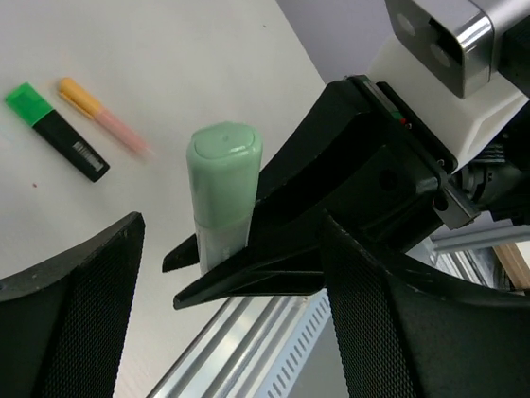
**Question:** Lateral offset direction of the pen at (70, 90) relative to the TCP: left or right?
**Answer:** left

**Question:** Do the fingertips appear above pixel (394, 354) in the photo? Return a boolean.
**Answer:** true

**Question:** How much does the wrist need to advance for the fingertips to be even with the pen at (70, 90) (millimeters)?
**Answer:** 201 millimeters

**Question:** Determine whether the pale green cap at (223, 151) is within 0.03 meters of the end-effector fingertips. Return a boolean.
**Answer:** false

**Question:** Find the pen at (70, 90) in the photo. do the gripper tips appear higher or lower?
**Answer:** lower

